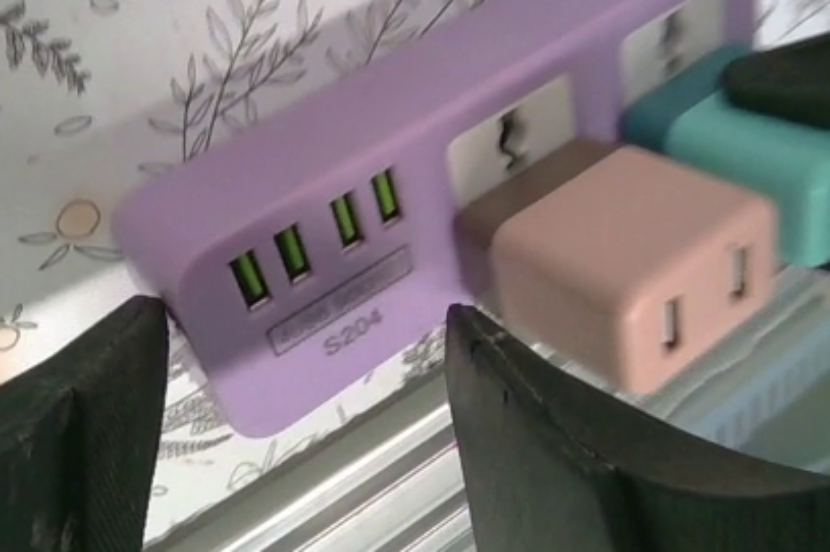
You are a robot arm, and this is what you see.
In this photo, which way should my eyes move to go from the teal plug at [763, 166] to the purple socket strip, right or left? left
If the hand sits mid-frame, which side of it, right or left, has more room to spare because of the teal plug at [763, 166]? left
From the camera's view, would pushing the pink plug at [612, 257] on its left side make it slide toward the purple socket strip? no
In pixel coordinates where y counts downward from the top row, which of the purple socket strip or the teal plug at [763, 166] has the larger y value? the purple socket strip
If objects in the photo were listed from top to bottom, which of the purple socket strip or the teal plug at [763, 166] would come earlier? the teal plug
